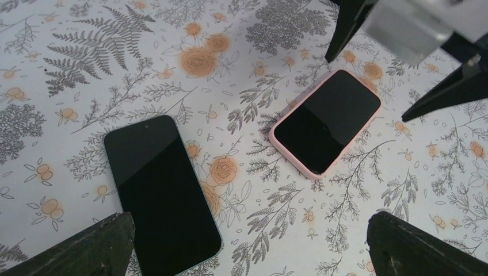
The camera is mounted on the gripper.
What planar move lines the claw up with the bare dark phone at (176,240), no forward motion?
Answer:
Just 62 millimeters to the left and 100 millimeters down.
Along the gripper's forward direction, how far do the fingertips have left to the bare dark phone at (176,240)?
Answer:
About 84 millimeters along the axis.
How far must I push the gripper forward so the fingertips line up with the pink case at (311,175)?
Answer:
Looks like 146 millimeters.
In order to align with the pink case, should the arm translate left or right?
Answer:
Looks like right.
